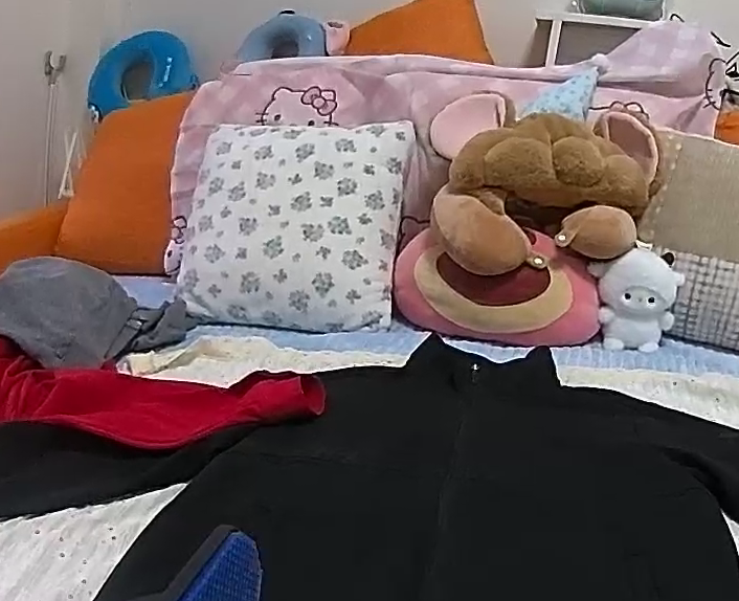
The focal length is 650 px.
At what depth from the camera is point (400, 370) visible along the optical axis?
2.717ft

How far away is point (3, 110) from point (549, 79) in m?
1.373

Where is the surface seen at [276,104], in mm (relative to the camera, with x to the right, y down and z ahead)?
(-198, -392, 1265)

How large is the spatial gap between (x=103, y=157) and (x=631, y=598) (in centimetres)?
139.3

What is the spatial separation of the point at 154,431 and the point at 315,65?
877 mm

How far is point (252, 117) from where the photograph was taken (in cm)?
126.4

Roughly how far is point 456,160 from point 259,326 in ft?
1.366

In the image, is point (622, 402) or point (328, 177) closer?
point (622, 402)

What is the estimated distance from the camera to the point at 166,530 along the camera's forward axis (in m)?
0.504

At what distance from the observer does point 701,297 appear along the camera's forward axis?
3.078ft

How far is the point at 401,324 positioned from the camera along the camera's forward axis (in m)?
1.077

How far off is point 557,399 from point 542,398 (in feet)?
0.058

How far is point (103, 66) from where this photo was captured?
158.6cm

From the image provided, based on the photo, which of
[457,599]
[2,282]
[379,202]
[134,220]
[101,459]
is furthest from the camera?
[134,220]

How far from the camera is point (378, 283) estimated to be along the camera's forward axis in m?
1.055

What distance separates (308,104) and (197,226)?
1.110 ft

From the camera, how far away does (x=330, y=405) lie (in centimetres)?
73.1

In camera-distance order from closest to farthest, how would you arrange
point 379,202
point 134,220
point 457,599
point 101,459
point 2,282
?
point 457,599, point 101,459, point 2,282, point 379,202, point 134,220

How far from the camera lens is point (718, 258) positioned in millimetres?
921

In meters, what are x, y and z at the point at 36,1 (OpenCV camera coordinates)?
(-0.952, -0.801, 1.470)

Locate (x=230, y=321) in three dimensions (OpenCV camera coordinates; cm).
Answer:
(-23.6, 3.3, 108.2)

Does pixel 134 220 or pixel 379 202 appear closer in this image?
pixel 379 202

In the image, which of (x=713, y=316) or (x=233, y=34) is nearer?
(x=713, y=316)
